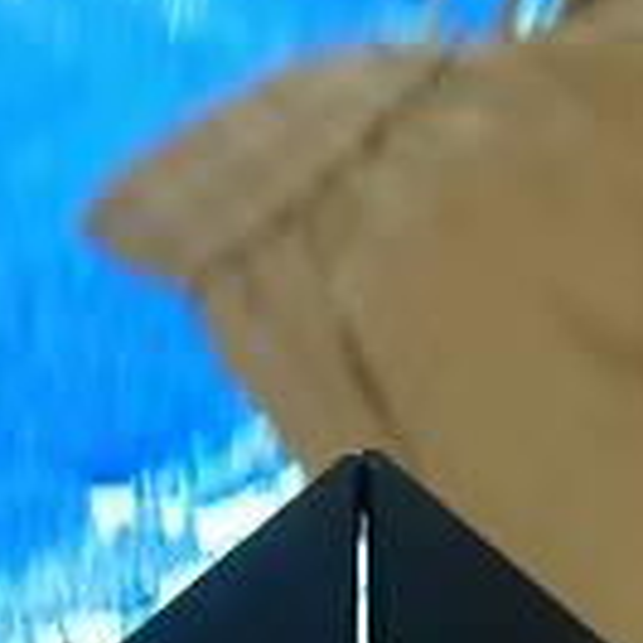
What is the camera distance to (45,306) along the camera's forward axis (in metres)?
0.430

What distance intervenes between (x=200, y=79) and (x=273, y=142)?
37 millimetres

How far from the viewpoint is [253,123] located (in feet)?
1.462

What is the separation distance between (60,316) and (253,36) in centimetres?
13.1

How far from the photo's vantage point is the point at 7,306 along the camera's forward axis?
0.428m

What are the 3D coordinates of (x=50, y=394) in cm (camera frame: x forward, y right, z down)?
(42.7, -9.9, 2.7)

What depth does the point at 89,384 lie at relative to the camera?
1.407ft

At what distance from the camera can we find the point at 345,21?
45.3cm

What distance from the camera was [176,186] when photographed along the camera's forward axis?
439 millimetres

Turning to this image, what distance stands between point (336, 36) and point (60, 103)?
0.359ft

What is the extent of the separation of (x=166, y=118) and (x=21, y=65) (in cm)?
5.8

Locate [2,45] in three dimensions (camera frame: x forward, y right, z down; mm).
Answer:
(437, -120, -104)

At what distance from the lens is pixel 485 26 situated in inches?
18.14

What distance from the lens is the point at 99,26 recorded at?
44.2 cm

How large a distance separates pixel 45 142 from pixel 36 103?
15mm

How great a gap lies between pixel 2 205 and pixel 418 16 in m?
0.177

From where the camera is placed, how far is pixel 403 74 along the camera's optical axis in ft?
1.489

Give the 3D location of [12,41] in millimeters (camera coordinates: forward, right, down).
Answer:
(437, -117, -106)
